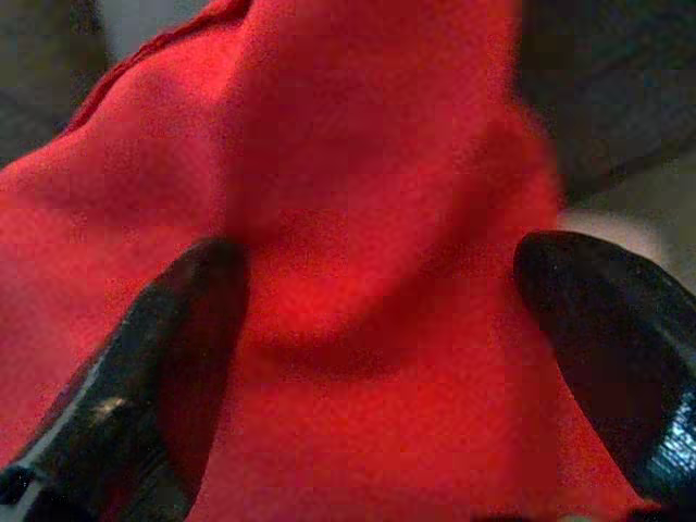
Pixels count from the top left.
Estimate the distance from the camera to the surface at <660, 470>. Answer in a sentence.
Seen from the camera, the surface at <660, 470> lies at a depth of 2.5in.
What is the direct line distance between the surface at <660, 470> and the surface at <493, 287>? Answer in a sentence.
The segment joining the surface at <660, 470> and the surface at <493, 287> has a length of 1.9in.
Camera distance of the surface at <141, 117>? Answer in a sentence.
From the viewpoint of this photo, the surface at <141, 117> is 3.8in away.
